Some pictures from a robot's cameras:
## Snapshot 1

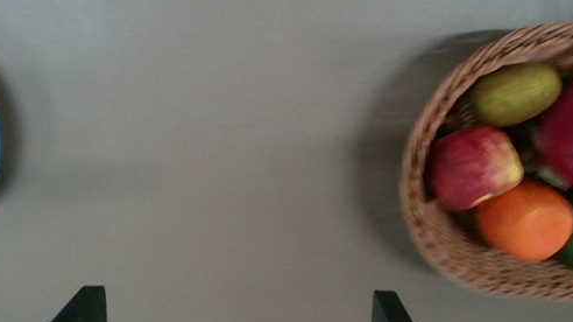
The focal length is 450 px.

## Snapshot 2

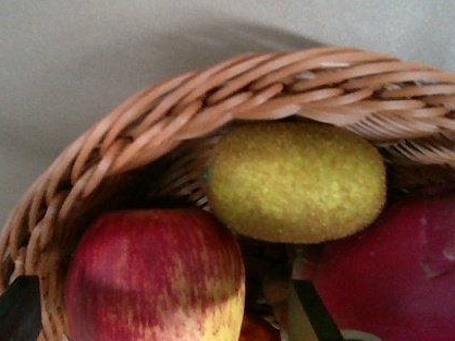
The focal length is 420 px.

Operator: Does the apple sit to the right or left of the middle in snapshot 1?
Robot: right
